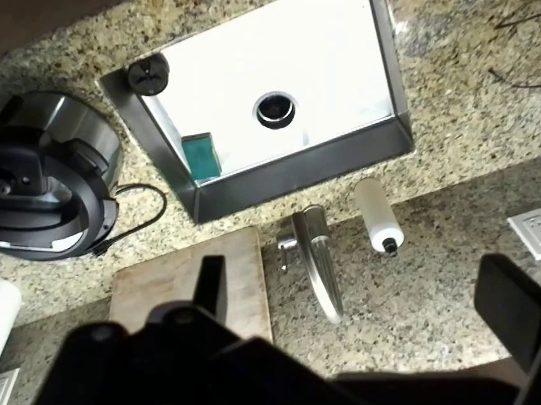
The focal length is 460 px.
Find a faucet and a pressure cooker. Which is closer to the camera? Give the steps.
Faucet: at (305, 239), depth: about 75.3 cm
Pressure cooker: at (27, 190), depth: about 67.1 cm
Compare the depths: 67.1 < 75.3
Answer: pressure cooker
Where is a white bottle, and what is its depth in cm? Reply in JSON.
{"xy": [387, 237], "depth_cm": 89.6}
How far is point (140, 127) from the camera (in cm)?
95.9
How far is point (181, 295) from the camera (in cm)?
102.7
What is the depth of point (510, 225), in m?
0.909
